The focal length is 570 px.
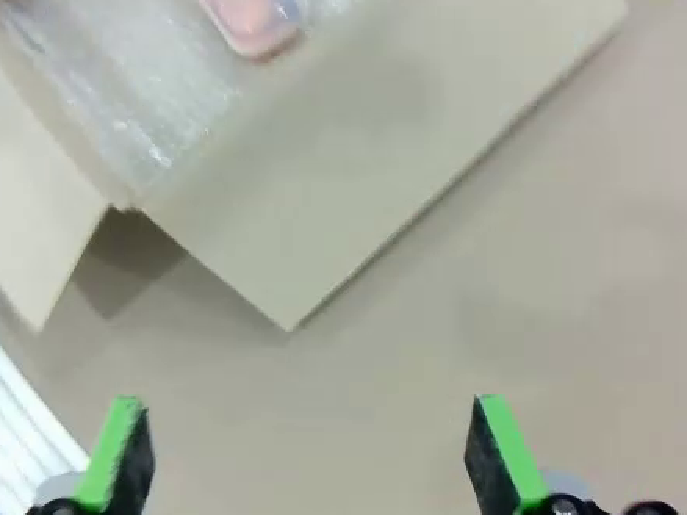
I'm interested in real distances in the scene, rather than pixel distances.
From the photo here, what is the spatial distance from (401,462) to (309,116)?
23.3 centimetres

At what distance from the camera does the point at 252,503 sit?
370 millimetres

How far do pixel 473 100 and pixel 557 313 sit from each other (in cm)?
15.4

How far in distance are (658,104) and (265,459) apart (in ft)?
1.274

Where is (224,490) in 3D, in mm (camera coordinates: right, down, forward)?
(-85, 165, 372)

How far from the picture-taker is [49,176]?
0.287m

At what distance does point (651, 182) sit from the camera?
14.51 inches

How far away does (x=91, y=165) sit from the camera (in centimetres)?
29.8

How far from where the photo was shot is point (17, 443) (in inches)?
20.82

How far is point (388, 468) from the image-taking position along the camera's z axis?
367mm

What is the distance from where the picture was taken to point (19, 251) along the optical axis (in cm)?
31.3

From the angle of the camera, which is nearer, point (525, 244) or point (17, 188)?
point (17, 188)

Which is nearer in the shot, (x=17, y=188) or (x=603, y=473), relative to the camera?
(x=17, y=188)

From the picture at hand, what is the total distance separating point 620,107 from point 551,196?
9.1 centimetres

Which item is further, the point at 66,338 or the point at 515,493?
the point at 66,338

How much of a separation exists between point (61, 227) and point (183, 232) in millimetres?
73

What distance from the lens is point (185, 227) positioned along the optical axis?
29.9cm

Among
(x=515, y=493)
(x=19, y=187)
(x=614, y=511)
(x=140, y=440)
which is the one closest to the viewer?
(x=515, y=493)

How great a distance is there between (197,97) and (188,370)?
7.49 inches

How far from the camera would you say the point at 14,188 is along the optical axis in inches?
11.83

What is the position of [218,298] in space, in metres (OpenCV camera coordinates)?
(-0.085, 0.028, 0.379)

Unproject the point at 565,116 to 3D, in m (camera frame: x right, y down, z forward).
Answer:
(0.158, -0.101, 0.374)

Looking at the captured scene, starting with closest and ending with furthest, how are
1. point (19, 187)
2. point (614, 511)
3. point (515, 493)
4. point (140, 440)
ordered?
point (515, 493) < point (140, 440) < point (19, 187) < point (614, 511)
